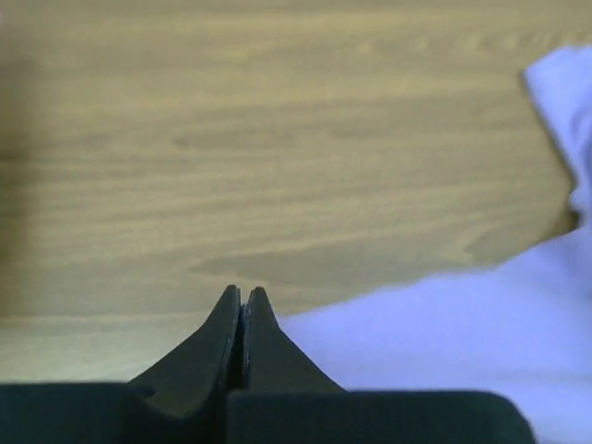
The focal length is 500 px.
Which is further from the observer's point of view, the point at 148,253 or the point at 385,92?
the point at 385,92

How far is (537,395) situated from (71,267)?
294mm

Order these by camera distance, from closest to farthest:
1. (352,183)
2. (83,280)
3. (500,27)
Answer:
1. (83,280)
2. (352,183)
3. (500,27)

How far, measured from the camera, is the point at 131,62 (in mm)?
361

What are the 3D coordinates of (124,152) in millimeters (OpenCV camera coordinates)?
(-118, -48, 337)

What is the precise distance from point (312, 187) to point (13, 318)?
0.689 ft

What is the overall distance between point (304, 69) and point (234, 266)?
0.164 m

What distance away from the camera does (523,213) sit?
37.3 centimetres

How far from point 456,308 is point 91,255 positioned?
23.7cm

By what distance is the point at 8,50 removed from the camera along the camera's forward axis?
1.142ft

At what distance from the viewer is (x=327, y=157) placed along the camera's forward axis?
0.362m

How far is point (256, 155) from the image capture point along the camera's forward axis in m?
0.353

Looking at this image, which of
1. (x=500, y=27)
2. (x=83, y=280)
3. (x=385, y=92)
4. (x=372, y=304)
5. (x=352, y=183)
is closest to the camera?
(x=83, y=280)

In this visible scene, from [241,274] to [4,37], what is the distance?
0.245 metres

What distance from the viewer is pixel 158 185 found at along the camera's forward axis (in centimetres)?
33.3

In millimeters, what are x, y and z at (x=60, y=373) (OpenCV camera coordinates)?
(-140, 90, 285)

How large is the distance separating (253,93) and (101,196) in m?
0.133

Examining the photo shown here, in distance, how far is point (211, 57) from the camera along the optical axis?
373mm

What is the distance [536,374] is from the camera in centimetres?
30.8

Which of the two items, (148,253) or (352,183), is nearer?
(148,253)

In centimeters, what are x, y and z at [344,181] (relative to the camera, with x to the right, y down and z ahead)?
(3.4, -2.9, 35.8)

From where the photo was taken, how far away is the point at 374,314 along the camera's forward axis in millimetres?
322

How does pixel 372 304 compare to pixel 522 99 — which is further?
pixel 522 99
